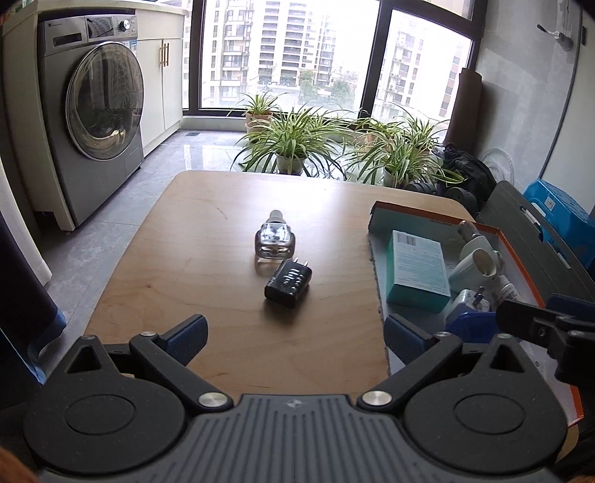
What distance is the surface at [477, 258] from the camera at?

Roughly 27.2 cm.

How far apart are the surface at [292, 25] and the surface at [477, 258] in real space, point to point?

Roughly 179.2 cm.

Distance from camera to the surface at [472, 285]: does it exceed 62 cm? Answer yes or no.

No.

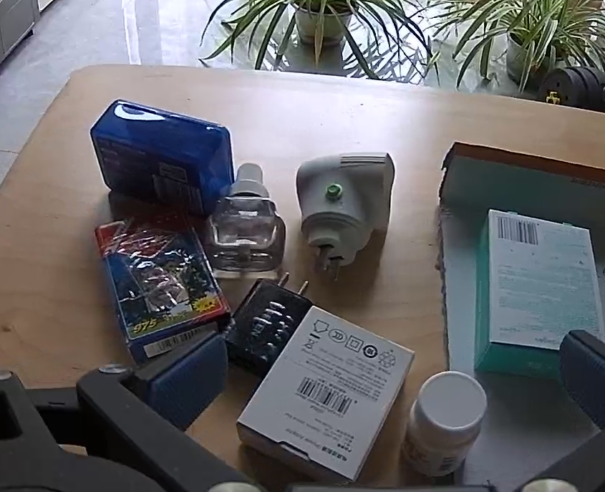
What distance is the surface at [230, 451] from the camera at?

Roughly 23.9 cm.

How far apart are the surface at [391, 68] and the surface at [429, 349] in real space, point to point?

Roughly 95.5 cm.

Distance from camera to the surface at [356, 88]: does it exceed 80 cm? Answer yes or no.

No.

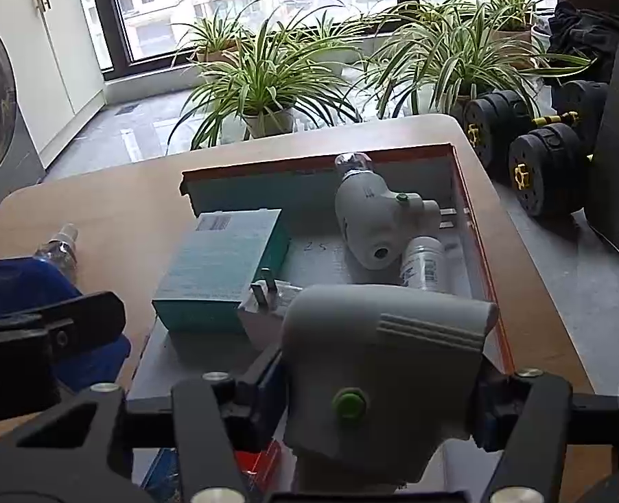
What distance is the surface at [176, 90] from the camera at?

Roughly 193.0 cm.

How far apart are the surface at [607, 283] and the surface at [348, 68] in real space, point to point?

Roughly 106.7 cm.

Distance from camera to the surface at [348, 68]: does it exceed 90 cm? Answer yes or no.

Yes.

